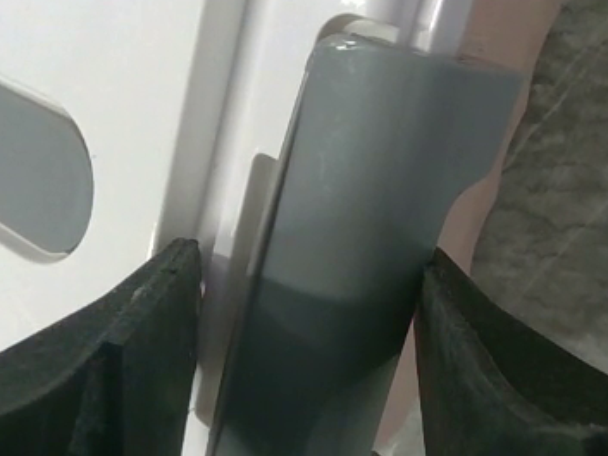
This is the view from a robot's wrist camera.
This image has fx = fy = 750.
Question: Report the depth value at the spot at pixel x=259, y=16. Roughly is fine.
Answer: about 128 millimetres

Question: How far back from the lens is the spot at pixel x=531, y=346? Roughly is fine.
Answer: about 91 millimetres

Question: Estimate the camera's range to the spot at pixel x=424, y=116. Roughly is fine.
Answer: about 113 millimetres

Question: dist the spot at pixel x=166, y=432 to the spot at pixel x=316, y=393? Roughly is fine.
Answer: about 27 millimetres

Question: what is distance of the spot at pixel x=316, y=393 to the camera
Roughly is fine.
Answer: about 130 millimetres

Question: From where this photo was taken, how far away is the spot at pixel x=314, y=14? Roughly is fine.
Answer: about 119 millimetres

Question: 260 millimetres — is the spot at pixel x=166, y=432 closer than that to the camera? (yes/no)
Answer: yes

